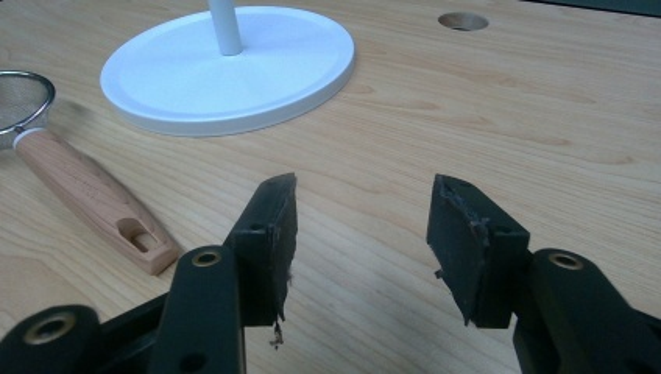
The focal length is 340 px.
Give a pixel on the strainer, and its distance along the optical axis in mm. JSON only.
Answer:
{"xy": [84, 194], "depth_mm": 162}

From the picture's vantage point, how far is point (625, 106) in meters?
0.23

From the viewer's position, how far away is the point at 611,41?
295mm

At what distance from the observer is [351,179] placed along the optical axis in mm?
189

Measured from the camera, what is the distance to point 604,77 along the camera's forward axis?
255mm

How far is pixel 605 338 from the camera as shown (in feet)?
0.17

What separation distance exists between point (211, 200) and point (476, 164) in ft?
0.49

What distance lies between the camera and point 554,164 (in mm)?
191

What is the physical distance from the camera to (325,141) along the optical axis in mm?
213

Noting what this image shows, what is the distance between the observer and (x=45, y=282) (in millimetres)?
152

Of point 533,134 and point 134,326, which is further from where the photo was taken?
point 533,134

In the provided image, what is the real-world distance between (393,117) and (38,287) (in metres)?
0.21

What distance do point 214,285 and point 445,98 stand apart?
22.2cm

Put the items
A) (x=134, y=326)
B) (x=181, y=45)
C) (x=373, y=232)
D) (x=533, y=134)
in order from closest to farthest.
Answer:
(x=134, y=326) < (x=373, y=232) < (x=533, y=134) < (x=181, y=45)

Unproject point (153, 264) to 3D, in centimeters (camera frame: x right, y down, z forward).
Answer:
(-7.5, 3.3, 14.4)

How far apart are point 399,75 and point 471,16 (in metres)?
0.15

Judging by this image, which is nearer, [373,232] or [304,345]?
[304,345]

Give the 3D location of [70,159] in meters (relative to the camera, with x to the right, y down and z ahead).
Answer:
(-0.135, -0.015, 0.175)
